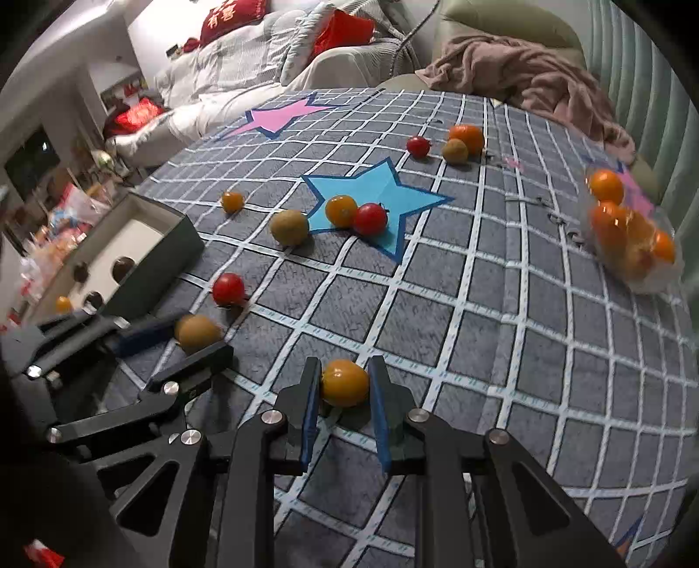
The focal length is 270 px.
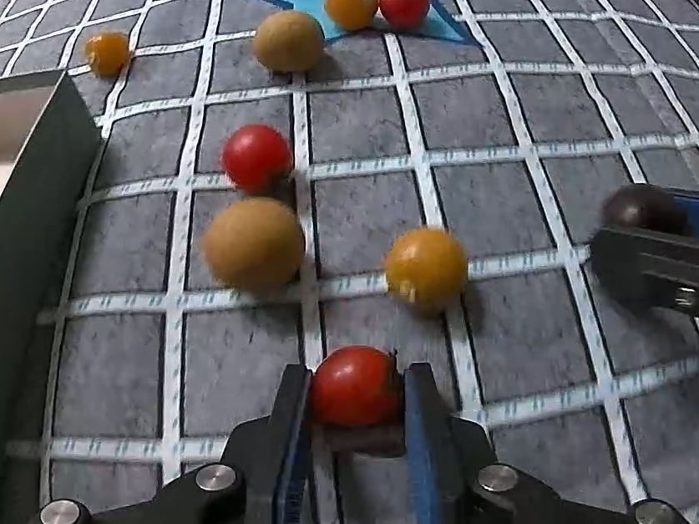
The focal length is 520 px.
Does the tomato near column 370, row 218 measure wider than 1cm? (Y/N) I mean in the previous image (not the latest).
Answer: Y
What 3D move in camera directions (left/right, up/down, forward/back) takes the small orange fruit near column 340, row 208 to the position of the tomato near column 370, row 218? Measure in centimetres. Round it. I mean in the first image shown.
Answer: 2cm right / 1cm down / 1cm back
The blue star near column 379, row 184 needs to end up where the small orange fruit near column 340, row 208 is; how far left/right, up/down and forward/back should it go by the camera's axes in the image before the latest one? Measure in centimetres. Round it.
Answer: 3cm left / 4cm down / 4cm back
